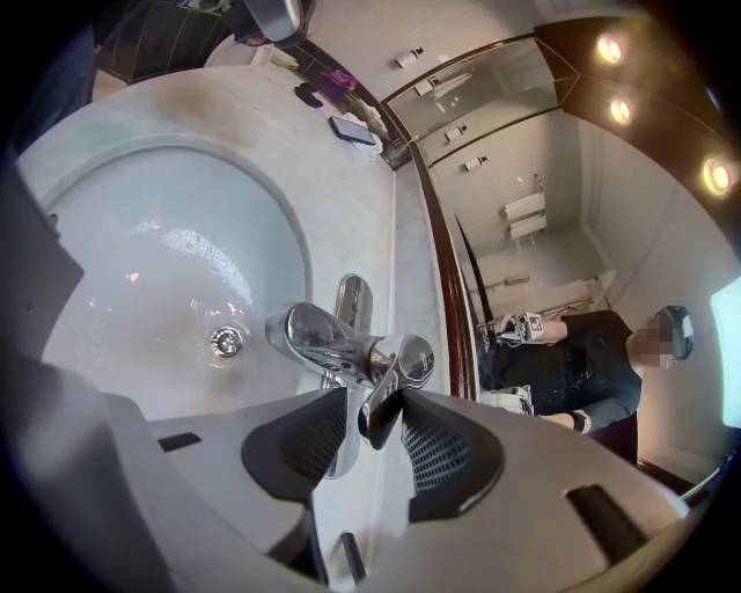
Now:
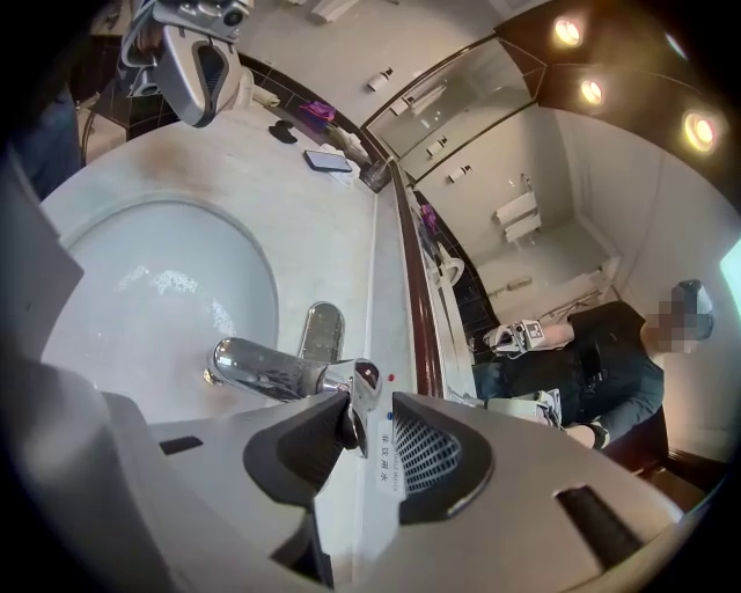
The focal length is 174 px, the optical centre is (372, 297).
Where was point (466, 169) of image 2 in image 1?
[482, 160]
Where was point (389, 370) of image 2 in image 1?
hidden
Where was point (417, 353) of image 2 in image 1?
[449, 332]
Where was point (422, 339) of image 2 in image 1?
[453, 319]
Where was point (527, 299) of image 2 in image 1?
[521, 296]
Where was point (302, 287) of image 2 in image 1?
[333, 257]
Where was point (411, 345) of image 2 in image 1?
[442, 324]
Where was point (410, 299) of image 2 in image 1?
[440, 280]
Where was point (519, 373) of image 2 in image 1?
[511, 363]
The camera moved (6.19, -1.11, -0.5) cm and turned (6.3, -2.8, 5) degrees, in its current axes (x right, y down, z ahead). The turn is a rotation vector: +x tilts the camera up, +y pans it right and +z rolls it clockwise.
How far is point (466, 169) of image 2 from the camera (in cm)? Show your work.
Match in image 1: (482, 160)
Lens distortion: too large to triangulate
Depth by eye ≈ 94.8 cm
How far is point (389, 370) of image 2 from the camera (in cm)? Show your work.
Match in image 1: hidden, so can't triangulate
Depth by eye ≈ 24.7 cm
